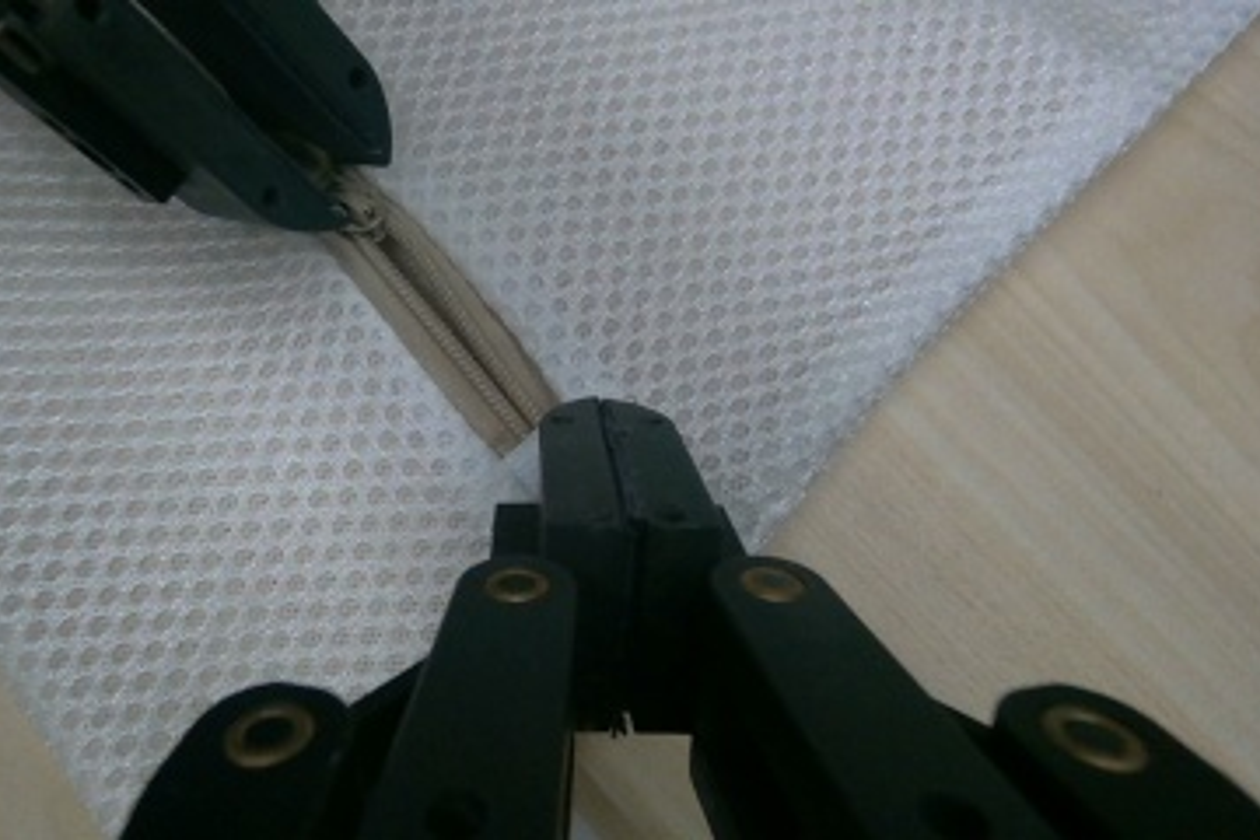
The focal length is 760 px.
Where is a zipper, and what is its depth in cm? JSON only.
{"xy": [414, 285], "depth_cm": 12.1}
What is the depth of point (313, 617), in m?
0.096
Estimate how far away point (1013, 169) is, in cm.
12.9
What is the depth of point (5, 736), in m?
0.106
